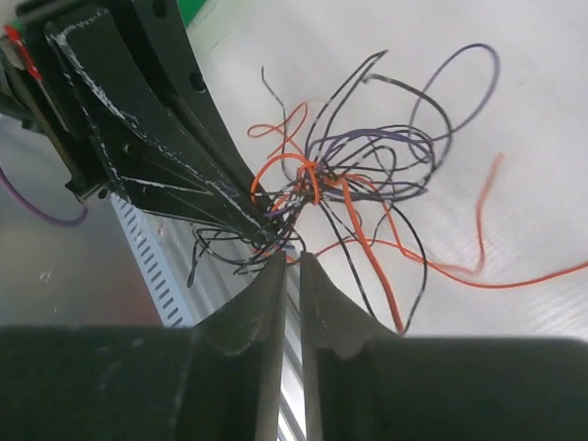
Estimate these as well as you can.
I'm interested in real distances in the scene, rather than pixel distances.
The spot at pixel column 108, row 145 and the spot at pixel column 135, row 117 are 2.8 cm apart.
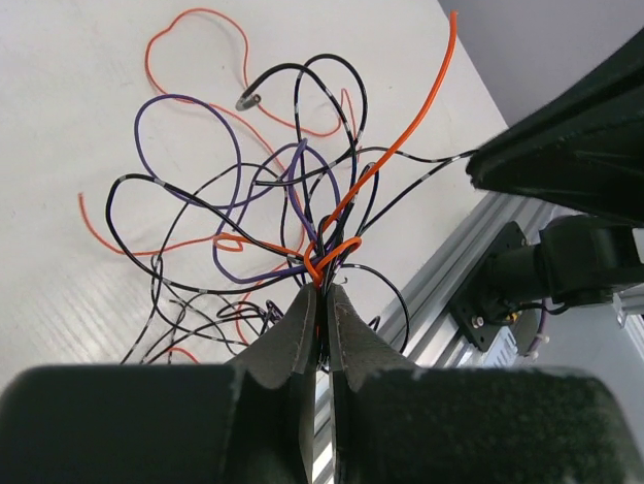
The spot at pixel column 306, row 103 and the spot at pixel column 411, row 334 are 24.8 cm apart.
